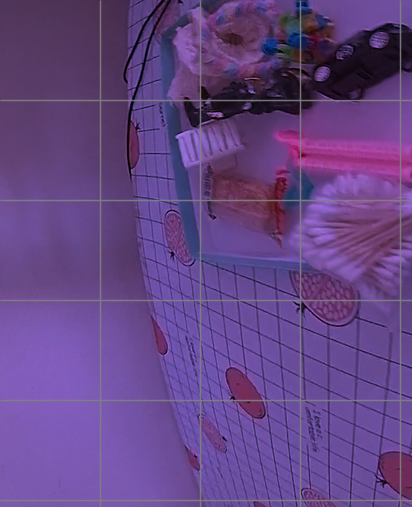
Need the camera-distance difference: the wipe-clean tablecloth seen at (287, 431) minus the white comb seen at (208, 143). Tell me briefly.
10.6 centimeters more distance.
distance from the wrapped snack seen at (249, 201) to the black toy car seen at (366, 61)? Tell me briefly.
Estimated: 14.6 centimeters.
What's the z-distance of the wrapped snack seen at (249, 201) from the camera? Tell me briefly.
I'd estimate 30.6 centimeters.
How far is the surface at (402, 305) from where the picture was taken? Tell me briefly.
19.6 centimeters, roughly.
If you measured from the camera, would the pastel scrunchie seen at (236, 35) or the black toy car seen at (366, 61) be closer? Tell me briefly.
The closer one is the black toy car.
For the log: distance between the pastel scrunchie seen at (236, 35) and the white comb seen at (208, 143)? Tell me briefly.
That's roughly 9.2 centimeters.
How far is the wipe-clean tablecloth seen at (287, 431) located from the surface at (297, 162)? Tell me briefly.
I'd say 30.9 centimeters.
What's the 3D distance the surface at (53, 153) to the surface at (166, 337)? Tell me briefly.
Roughly 31.8 centimeters.
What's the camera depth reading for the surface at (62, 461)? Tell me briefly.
Its depth is about 66.3 centimeters.
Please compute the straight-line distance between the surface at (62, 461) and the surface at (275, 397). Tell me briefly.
51.9 centimeters
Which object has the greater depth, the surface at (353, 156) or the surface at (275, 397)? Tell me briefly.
That would be the surface at (275, 397).
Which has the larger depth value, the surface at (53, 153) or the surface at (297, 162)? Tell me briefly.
The farther one is the surface at (53, 153).
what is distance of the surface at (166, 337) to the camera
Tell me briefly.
It's 59.8 centimeters away.
